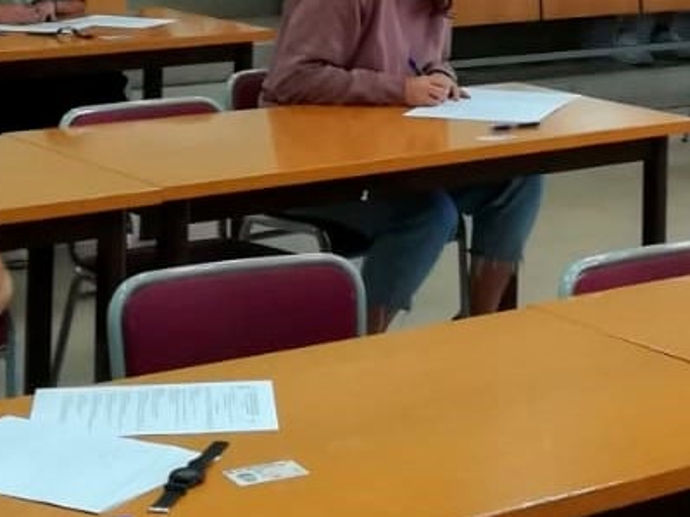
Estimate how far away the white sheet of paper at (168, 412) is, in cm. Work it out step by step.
Endpoints: (30, 411), (277, 407)
Actual size ≈ 28.0 cm
Size in pixels = √((277 − 30)² + (411 − 407)²) = 247 px
Focal length ≈ 1980 px
Depth = focal length × actual size ÷ size in pixels = 1980 × 28.0 ÷ 247 = 224.5 cm
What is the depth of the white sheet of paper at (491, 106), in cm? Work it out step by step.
Endpoints: (411, 109), (563, 108)
Actual size ≈ 33.1 cm
Size in pixels = √((563 − 411)² + (109 − 108)²) = 152 px
Depth = focal length × actual size ÷ size in pixels = 1980 × 33.1 ÷ 152 = 431.2 cm
